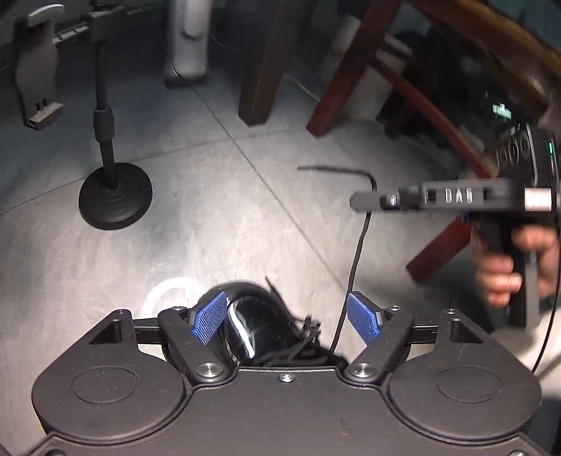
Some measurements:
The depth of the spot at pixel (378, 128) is 28.8 inches.
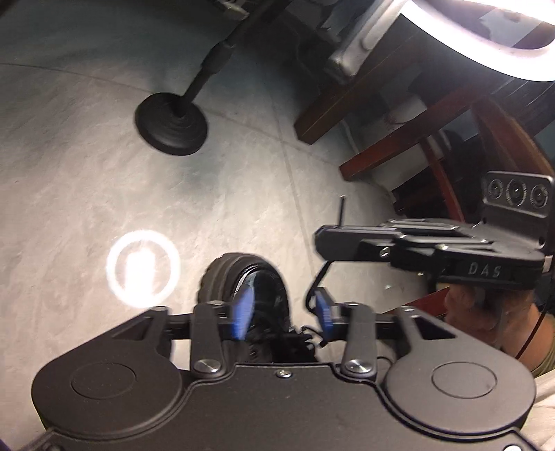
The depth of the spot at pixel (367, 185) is 28.3 inches.
